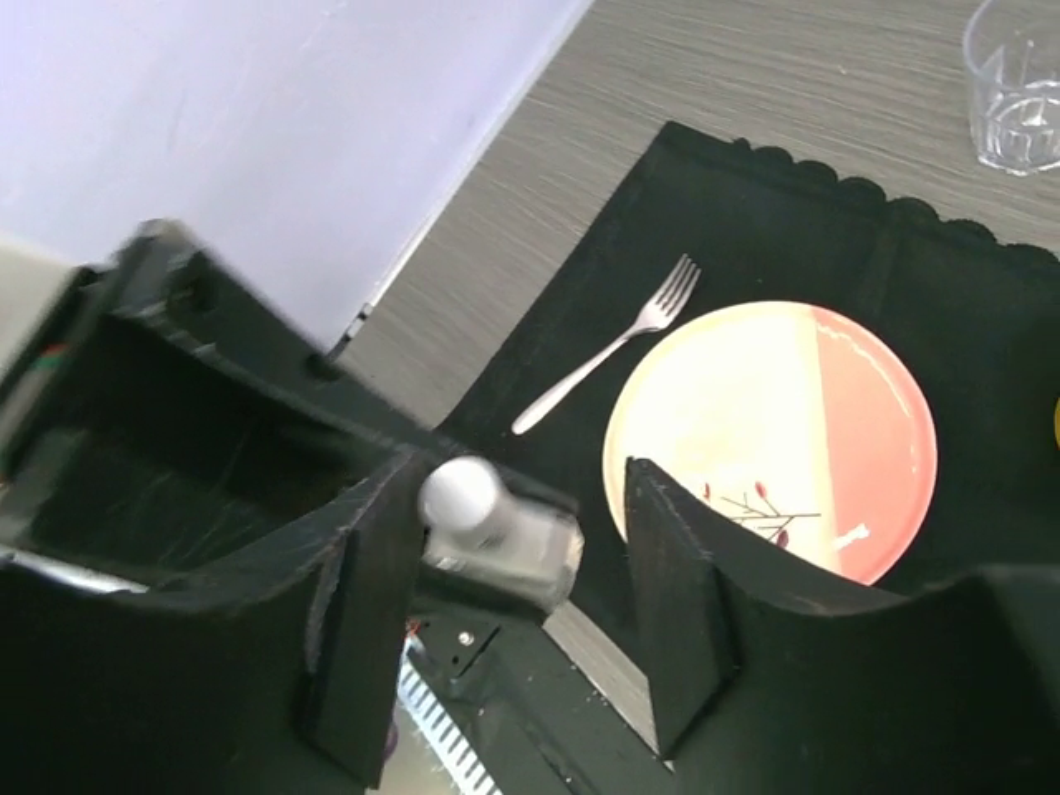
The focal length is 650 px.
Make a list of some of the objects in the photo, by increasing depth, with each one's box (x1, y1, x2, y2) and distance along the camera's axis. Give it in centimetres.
- clear drinking glass: [964, 0, 1060, 176], 37.4 cm
- black placemat: [442, 123, 1060, 659], 38.9 cm
- pink and cream plate: [603, 301, 937, 585], 41.8 cm
- silver fork: [512, 253, 701, 436], 49.4 cm

